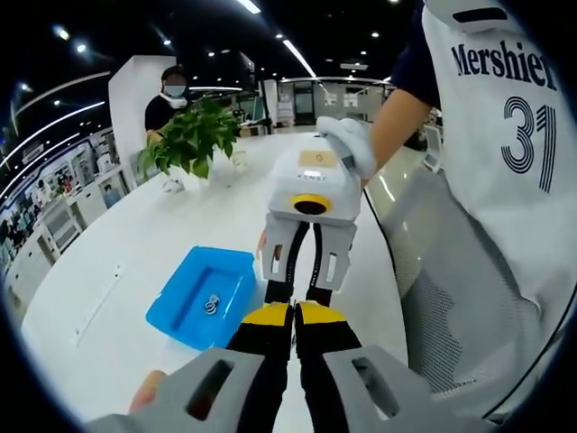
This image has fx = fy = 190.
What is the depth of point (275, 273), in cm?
16.7
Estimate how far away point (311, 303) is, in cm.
11.2
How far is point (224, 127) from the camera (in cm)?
55.2
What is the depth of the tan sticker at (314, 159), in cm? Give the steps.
Real size ≈ 2.6 cm
Endpoints: (298, 159), (336, 159)
Apparent size = 336 − 298 = 38 px
Distance = focal length × real size ÷ apparent size = 190 × 2.6 ÷ 38 = 13.0 cm
